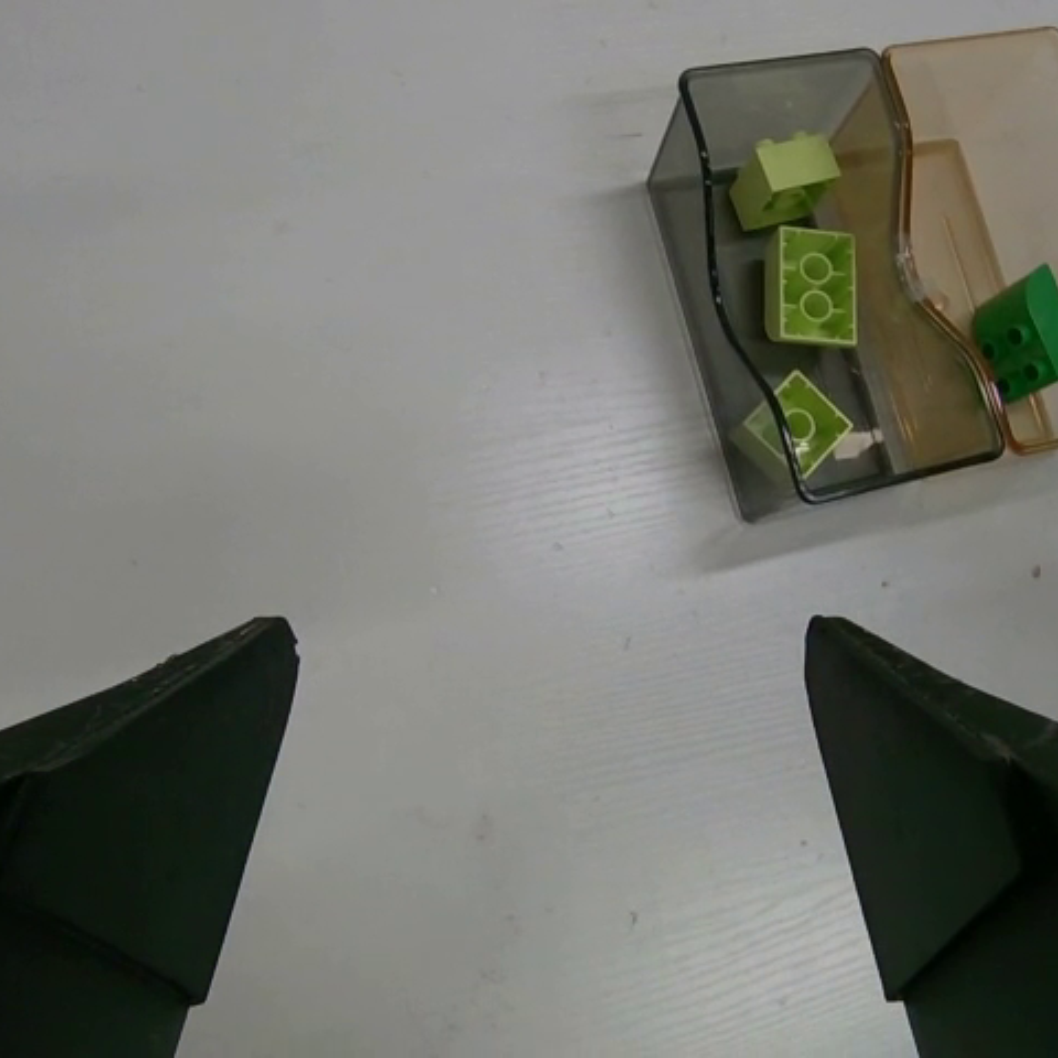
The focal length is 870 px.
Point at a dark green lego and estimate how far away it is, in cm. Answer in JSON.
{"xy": [1023, 329], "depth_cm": 34.4}
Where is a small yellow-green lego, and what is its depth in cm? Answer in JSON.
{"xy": [787, 175], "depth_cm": 33.5}
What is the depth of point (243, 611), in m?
0.308
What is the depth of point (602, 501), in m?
0.337
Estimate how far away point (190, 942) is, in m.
0.112
